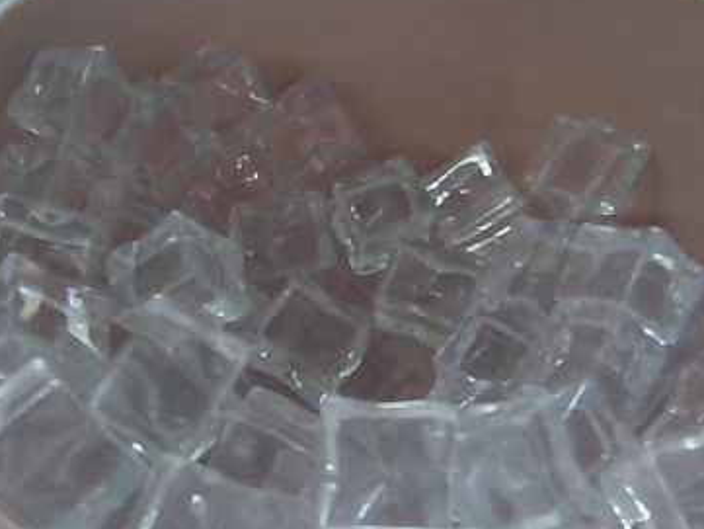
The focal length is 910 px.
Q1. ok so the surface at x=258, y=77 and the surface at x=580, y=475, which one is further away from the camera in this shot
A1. surface at x=258, y=77

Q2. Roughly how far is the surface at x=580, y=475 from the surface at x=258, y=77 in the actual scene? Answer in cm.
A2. 14.2

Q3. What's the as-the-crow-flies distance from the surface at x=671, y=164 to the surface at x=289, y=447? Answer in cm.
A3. 13.5

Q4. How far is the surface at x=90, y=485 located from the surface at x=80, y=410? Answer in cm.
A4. 1.3

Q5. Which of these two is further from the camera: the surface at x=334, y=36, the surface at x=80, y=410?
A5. surface at x=334, y=36

